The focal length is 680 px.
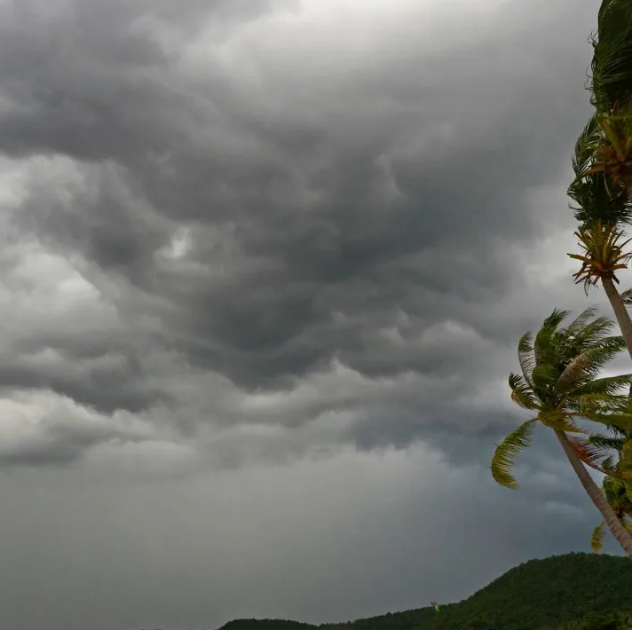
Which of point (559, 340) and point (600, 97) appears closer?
point (600, 97)

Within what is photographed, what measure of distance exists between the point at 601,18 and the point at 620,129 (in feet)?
6.64

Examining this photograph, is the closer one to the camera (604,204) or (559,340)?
(604,204)

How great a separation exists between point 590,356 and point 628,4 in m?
11.6

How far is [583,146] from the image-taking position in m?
13.9

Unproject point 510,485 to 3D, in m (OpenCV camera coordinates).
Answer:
(6.32, 5.54, 21.95)

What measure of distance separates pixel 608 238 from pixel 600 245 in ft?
1.00

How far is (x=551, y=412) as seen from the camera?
21034 millimetres

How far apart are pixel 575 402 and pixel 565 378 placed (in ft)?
3.16

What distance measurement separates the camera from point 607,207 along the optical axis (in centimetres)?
1566

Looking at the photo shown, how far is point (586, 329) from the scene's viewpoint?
74.1 feet

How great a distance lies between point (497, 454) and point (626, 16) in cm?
1409

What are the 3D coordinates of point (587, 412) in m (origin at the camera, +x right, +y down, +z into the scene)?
(7.98, 2.86, 19.96)

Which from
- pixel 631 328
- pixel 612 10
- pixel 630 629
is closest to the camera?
pixel 612 10

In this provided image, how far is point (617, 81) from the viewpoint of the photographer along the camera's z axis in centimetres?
1284

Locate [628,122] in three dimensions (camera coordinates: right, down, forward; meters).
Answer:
(5.85, -3.58, 12.75)

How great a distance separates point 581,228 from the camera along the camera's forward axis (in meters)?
16.1

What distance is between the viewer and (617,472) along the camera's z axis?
2438 centimetres

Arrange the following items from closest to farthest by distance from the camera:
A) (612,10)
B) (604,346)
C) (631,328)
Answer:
(612,10), (631,328), (604,346)

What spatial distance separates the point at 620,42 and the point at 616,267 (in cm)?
503

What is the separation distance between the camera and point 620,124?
507 inches

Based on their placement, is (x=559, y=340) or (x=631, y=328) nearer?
(x=631, y=328)
